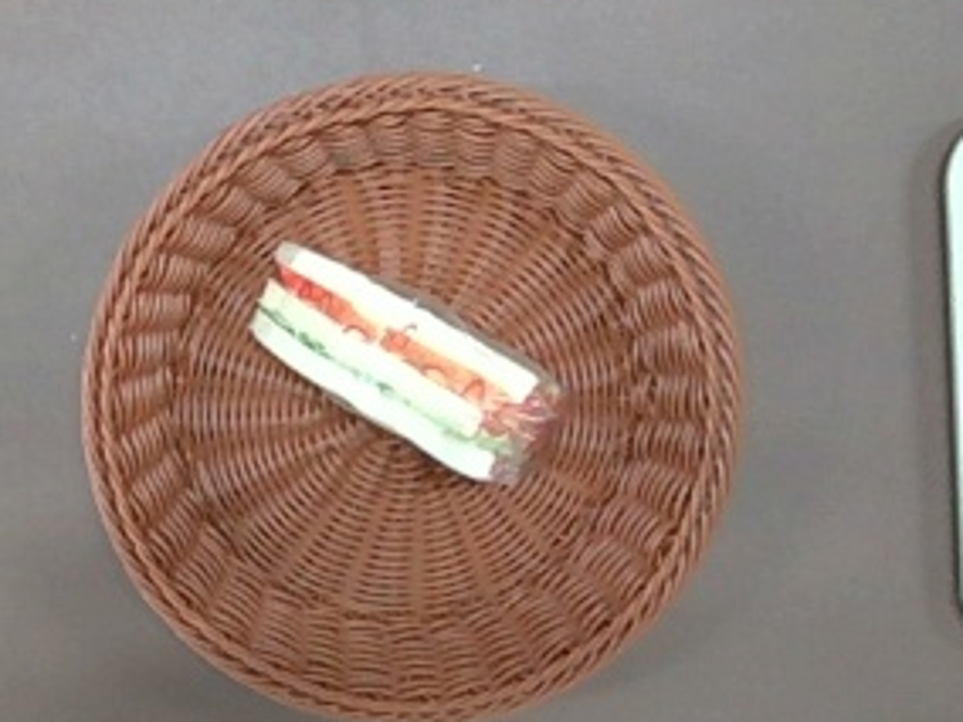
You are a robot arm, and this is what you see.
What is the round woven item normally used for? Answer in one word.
Holding

Determine whether the sandwich at column 401, row 361 is wider than 0.1 m.
no

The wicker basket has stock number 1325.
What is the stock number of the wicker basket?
Stock number 1325

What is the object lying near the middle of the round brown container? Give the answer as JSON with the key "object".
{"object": "sandwich"}

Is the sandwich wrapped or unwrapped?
The sandwich is wrapped in clear plastic.

